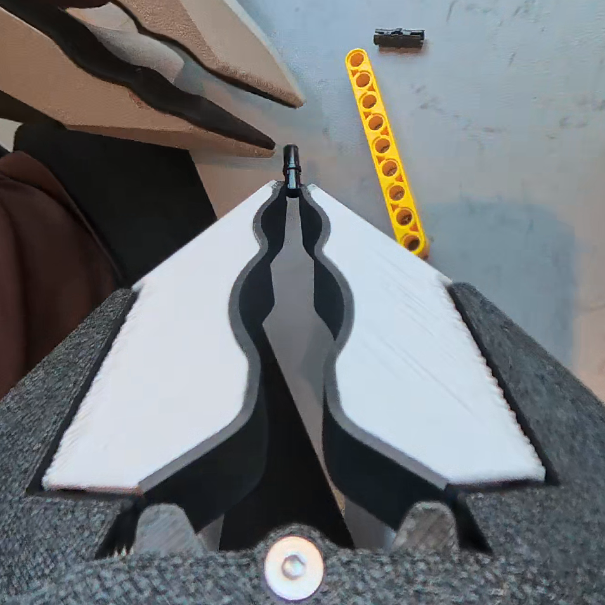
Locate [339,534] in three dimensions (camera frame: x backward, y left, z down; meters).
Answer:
(-0.162, -0.011, 0.067)

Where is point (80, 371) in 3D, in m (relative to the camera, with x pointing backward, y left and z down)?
(-0.080, 0.034, 0.010)

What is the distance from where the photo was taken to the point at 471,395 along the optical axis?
78mm

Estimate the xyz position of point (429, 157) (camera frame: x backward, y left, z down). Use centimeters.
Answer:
(-15.4, -3.9, -4.6)

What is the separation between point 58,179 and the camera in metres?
0.35

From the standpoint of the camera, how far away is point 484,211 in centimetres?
14.6

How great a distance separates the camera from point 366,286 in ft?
0.32

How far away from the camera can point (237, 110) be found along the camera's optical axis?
18.5 cm

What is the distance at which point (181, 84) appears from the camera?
0.20 m

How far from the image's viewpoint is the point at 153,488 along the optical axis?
0.216 feet

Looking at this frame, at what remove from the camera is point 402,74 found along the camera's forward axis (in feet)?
0.52

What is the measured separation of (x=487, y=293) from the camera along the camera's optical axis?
144mm
